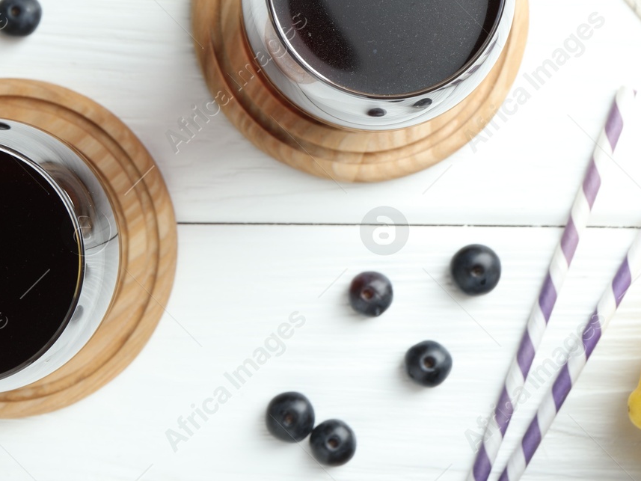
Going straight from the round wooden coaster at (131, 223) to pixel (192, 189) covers 1.1 inches.
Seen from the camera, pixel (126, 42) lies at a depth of 16.9 inches.
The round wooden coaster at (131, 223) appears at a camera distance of 16.1 inches.
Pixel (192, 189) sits 16.9 inches from the camera.
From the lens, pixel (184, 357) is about 16.8 inches away.
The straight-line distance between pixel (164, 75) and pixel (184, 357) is 3.6 inches.
